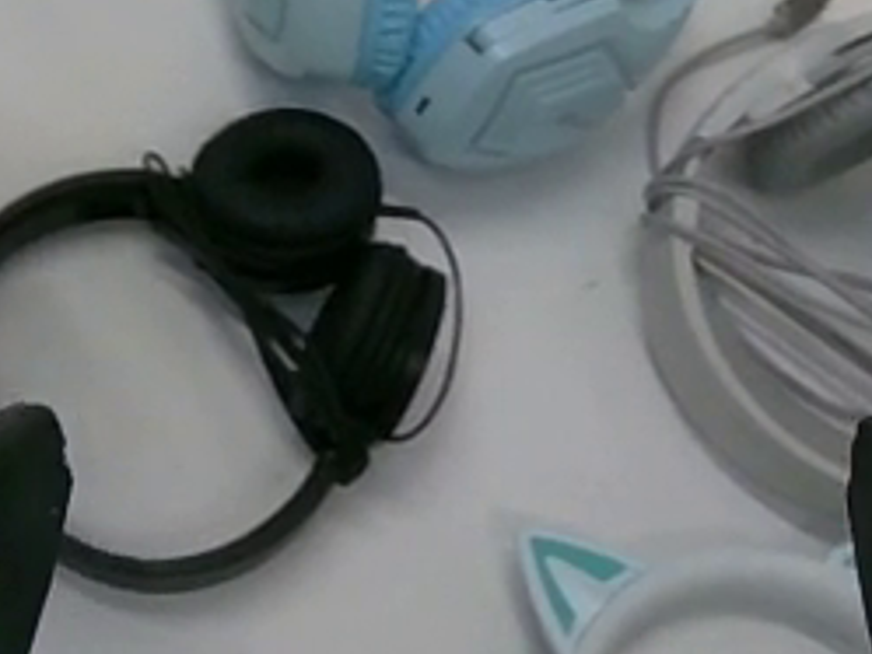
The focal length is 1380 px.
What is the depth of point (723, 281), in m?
0.552
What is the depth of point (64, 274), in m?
0.484
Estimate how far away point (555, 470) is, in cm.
52.3
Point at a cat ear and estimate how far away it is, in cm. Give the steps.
Position in the image: (569, 575)
Edges: (520, 545), (597, 612)
Apparent size = √((597 - 520)² + (612 - 545)²) = 102 px
True size ≈ 3.5 cm
Distance = focal length · true size / apparent size = 1380 · 3.5 / 102 = 47.4 cm
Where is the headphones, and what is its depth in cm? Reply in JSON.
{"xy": [523, 57], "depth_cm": 49.8}
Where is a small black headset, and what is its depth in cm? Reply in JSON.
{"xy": [274, 215], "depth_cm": 47.0}
